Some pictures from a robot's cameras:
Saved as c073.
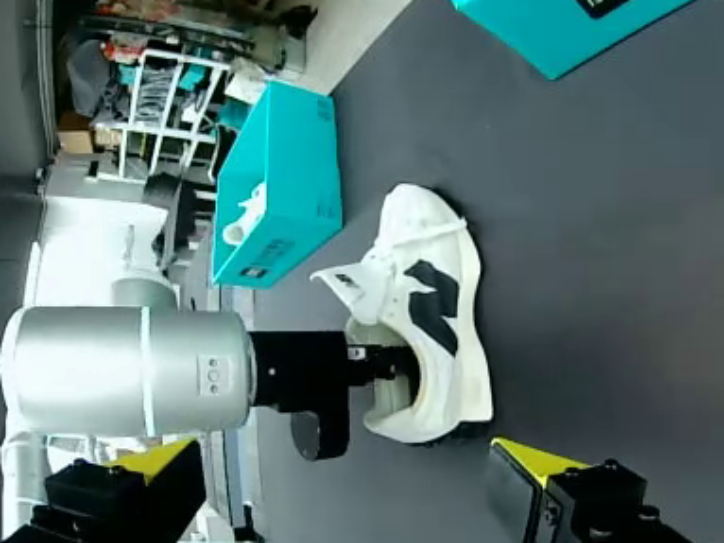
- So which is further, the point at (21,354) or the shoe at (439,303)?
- The shoe at (439,303) is more distant.
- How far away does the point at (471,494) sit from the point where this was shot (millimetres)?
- Maybe 367 millimetres.
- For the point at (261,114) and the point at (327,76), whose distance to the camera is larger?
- The point at (327,76) is farther.
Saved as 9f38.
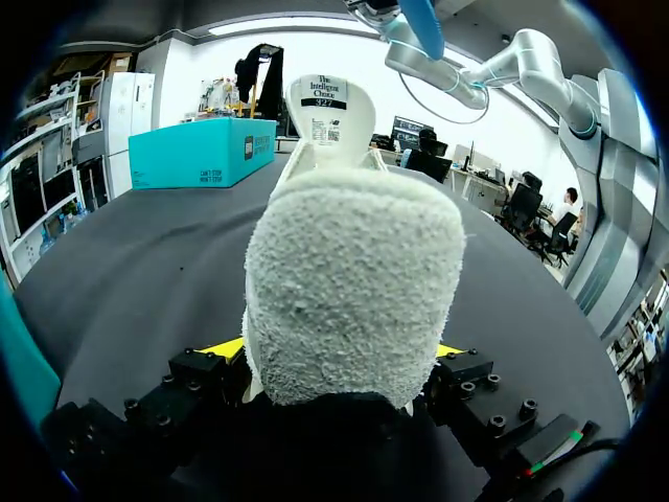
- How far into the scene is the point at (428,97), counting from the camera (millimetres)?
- Its depth is about 2405 millimetres.
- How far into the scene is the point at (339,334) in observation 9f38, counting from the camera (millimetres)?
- Maybe 53 millimetres.
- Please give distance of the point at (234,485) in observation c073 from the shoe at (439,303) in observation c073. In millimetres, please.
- It's about 1239 millimetres.
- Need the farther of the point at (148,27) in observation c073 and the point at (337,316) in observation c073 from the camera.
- The point at (148,27) in observation c073, I'd say.
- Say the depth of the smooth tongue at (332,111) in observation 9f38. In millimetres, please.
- Roughly 130 millimetres.
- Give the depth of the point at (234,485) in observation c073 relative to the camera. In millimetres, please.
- Maybe 1231 millimetres.
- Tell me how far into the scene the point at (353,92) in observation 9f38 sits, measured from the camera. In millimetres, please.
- 127 millimetres, roughly.
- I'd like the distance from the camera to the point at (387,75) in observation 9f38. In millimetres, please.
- The depth is 2254 millimetres.
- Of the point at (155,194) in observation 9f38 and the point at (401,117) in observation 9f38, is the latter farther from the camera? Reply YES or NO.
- YES
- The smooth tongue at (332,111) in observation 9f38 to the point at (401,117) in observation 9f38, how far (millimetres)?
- I get 3179 millimetres.
